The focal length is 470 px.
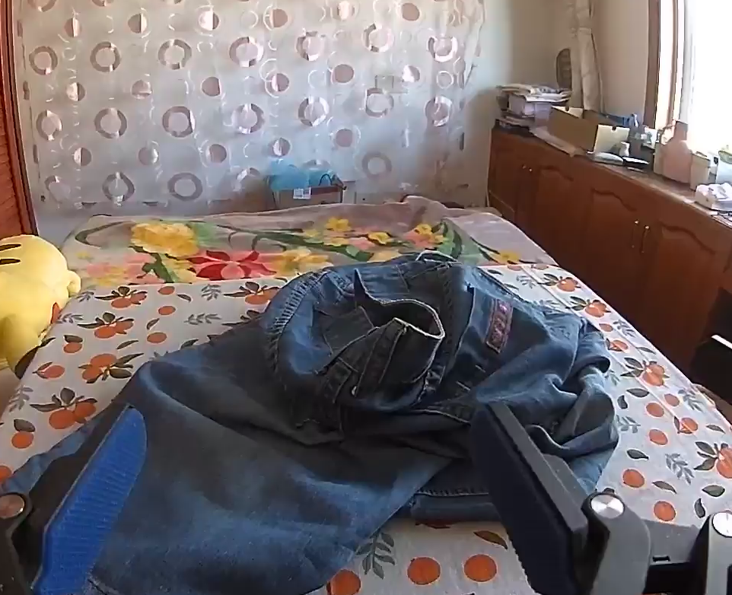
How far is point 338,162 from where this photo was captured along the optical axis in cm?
221.4

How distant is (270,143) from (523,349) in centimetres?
198.0

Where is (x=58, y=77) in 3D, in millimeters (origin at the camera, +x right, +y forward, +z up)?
(-1364, 1617, 1012)

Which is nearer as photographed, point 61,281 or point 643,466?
point 643,466

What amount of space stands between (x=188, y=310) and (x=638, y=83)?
2.180 m

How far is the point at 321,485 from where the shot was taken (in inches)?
10.73

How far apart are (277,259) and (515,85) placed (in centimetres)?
168.6

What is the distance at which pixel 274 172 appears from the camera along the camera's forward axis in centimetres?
214.9

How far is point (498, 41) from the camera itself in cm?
213.4

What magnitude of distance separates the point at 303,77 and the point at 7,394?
1862mm

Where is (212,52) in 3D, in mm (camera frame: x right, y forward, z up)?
(-657, 1804, 1100)

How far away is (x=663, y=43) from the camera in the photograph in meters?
1.535

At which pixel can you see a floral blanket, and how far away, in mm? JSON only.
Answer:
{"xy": [280, 240], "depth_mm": 1348}

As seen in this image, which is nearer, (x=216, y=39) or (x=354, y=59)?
(x=216, y=39)

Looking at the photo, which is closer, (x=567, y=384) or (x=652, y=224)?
(x=567, y=384)

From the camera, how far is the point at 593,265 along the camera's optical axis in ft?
5.806

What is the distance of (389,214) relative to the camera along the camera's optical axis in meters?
1.561

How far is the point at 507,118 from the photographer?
225.2 cm
